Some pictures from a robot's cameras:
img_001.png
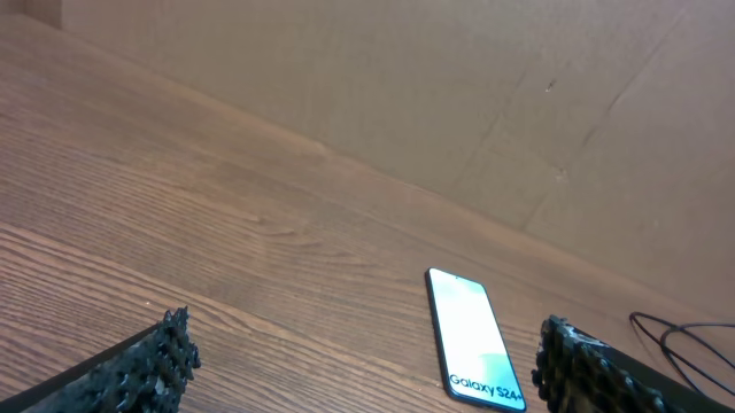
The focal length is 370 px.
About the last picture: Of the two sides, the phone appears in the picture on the right.
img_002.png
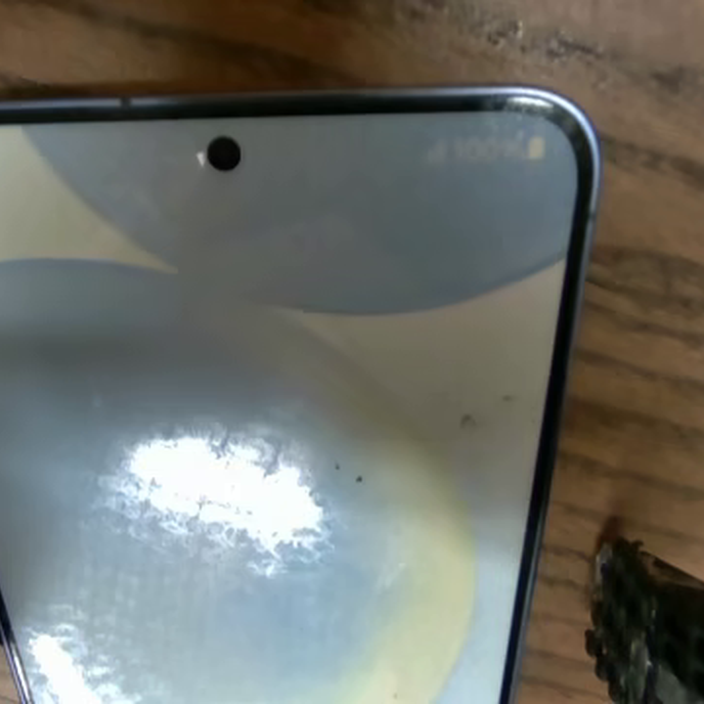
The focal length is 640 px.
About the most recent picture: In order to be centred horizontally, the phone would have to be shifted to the right.
